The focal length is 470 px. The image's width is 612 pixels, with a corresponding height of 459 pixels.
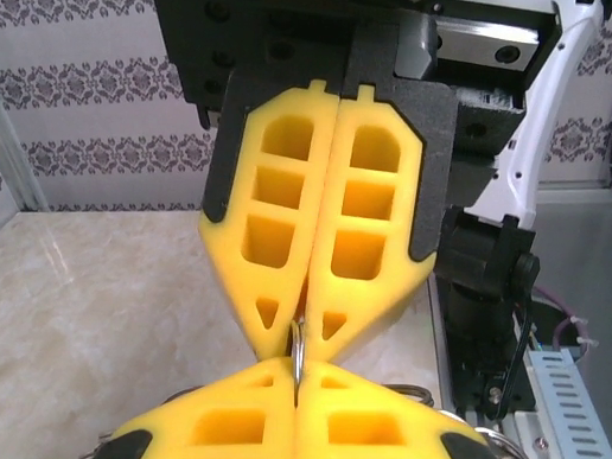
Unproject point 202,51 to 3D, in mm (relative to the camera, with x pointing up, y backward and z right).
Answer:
(49, -125, -29)

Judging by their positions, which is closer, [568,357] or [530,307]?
[530,307]

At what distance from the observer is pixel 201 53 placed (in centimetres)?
12.6

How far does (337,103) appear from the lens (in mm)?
104

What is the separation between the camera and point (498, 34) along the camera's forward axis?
11.8 centimetres

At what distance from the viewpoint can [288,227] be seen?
0.10 meters

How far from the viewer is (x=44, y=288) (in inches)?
25.14

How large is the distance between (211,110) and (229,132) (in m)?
0.05

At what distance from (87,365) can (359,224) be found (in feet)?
1.68

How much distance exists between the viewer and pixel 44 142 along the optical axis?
32.48 inches

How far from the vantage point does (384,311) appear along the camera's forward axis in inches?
3.78

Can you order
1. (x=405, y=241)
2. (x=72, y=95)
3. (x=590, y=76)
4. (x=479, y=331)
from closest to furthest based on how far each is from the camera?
(x=405, y=241), (x=479, y=331), (x=590, y=76), (x=72, y=95)

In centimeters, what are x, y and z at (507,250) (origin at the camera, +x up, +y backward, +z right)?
(-1.8, -39.6, 16.8)

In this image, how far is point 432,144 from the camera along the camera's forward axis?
0.10 metres

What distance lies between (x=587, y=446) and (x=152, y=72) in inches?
28.17

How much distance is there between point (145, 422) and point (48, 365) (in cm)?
54.1

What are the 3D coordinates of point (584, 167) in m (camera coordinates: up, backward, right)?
(0.093, -0.701, 0.416)

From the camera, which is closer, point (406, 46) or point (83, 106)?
point (406, 46)

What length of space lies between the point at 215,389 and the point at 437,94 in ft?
0.25

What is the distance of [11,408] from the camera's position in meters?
0.48

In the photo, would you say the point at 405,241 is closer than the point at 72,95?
Yes

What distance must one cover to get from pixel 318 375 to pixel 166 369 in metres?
0.46

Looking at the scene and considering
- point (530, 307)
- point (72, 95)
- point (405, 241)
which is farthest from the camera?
point (72, 95)
